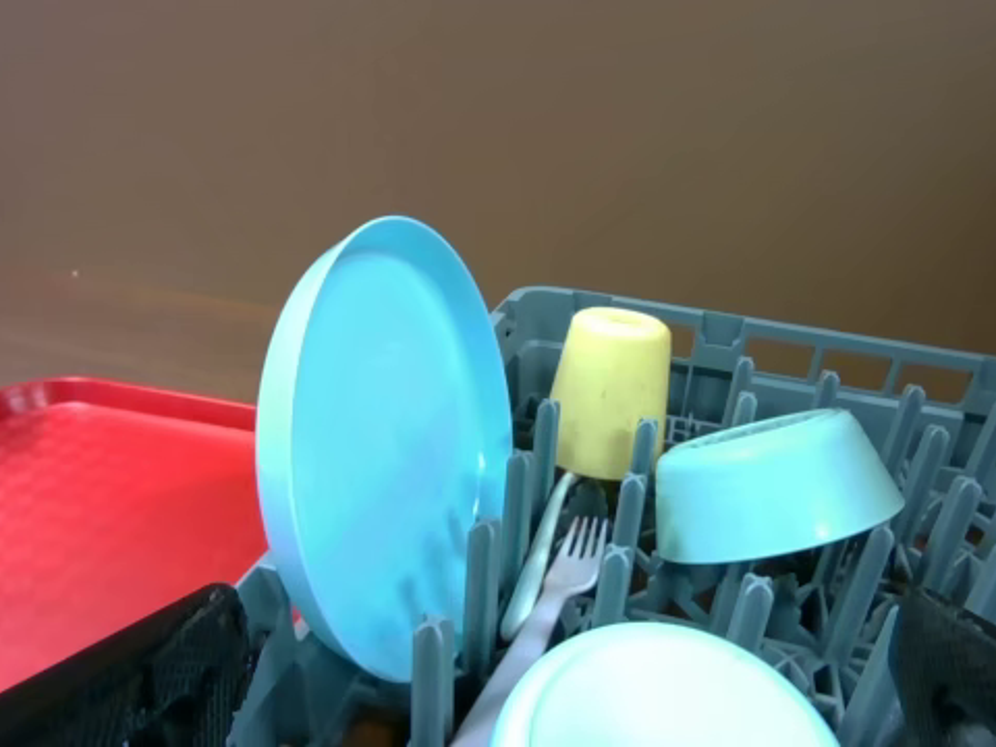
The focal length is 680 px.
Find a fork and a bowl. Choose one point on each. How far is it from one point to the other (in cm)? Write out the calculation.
Fork: pixel (571, 577), depth ≈ 31.5 cm
Bowl: pixel (775, 486), depth ≈ 28.0 cm
Difference across the image ≈ 9.8 cm
Depth difference = 31.5 - 28.0 = 3.5 cm
Distance = √(difference across the image² + depth difference²) = √(9.8² + 3.5²) = 10.4 cm
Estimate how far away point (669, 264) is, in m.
0.60
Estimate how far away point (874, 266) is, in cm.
57.1
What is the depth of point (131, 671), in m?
0.07
